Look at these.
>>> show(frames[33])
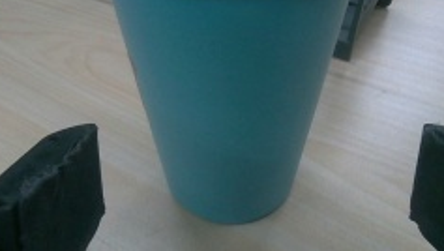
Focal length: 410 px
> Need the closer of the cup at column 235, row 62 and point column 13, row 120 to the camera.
That's the cup at column 235, row 62.
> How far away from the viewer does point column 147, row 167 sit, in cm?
I'd say 19.9 centimetres.
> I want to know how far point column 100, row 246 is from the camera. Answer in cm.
Point column 100, row 246 sits about 16.7 centimetres away.
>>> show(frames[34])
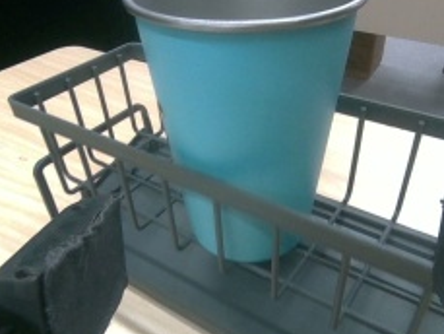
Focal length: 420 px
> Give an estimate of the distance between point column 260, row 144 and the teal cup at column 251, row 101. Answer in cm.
approx 1.8 centimetres
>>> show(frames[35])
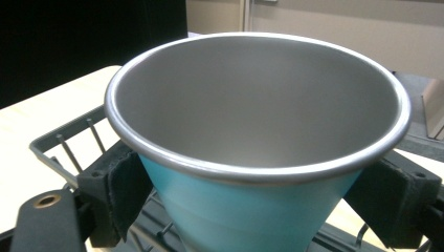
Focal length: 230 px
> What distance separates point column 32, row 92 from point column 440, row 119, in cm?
It comes to 189.6 centimetres.
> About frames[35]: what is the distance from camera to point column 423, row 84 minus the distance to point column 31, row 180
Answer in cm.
It's 151.7 centimetres farther away.
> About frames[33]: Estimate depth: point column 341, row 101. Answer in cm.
It's 23.5 centimetres away.
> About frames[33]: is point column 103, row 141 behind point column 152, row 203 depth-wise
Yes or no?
Yes.
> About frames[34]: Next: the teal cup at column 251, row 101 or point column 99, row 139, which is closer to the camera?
The teal cup at column 251, row 101 is nearer.
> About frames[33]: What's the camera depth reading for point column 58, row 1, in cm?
That's 34.3 centimetres.
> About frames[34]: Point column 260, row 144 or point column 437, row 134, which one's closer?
Point column 260, row 144 is closest.
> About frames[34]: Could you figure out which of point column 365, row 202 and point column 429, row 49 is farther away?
Point column 429, row 49 lies farther out.
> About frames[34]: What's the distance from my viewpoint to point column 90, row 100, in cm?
Somewhere near 44.0 centimetres.
